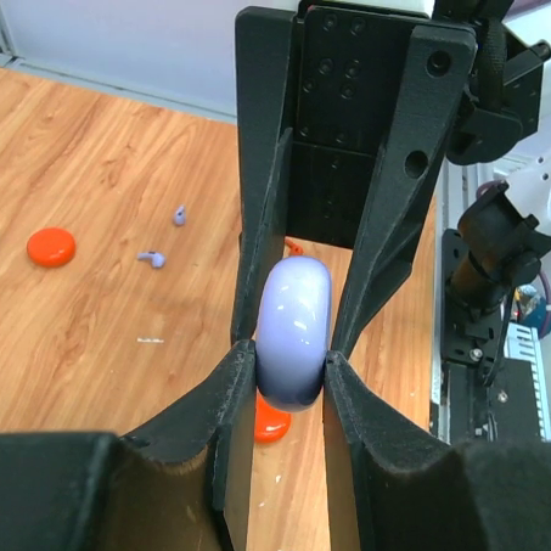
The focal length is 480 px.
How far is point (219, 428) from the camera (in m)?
0.08
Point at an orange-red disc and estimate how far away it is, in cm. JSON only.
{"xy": [49, 246], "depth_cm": 51.1}
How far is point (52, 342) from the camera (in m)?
0.47
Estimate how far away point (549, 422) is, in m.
0.49
